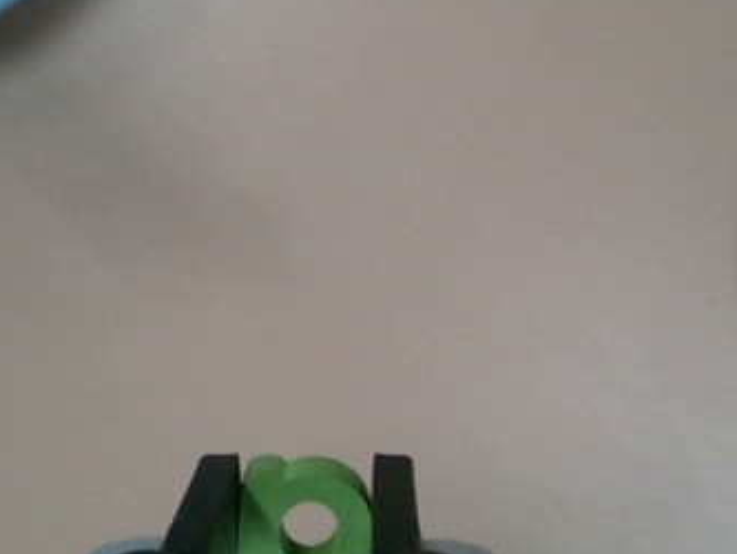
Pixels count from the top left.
I want to know how far pixel 18,43 is from the camera. (in millimetres)
=> 325
From where this photo was taken, how far away is pixel 257,89, in millimetres?
=> 327
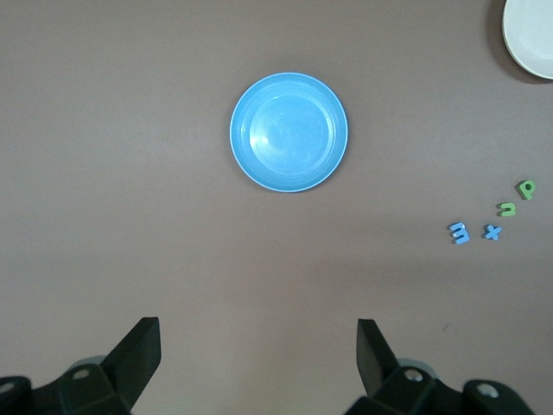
I want to know how far pixel 361,344 is from the camera. (in millimetres)
=> 144
From where this photo was taken, how far away is pixel 264,239, in millimetres?
=> 610
